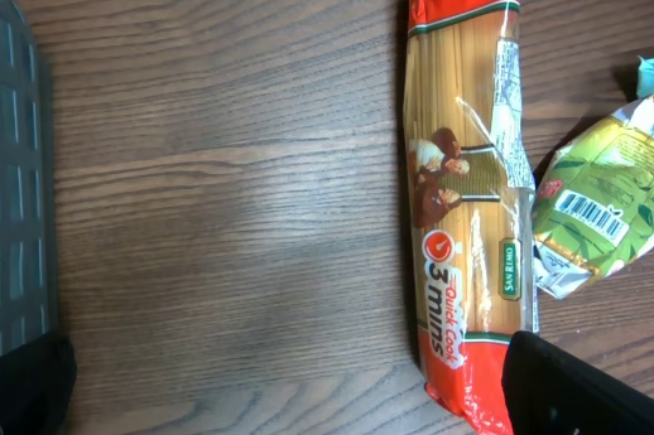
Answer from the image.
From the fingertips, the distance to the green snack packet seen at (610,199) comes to 24.2 cm.
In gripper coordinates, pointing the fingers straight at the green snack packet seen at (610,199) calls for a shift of 19.2 cm right and 2.7 cm down.
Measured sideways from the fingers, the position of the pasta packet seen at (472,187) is 10.4 cm right.
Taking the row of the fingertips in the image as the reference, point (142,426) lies below it.
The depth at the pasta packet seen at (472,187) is 22.2 cm.
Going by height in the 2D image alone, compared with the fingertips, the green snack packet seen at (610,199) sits higher.
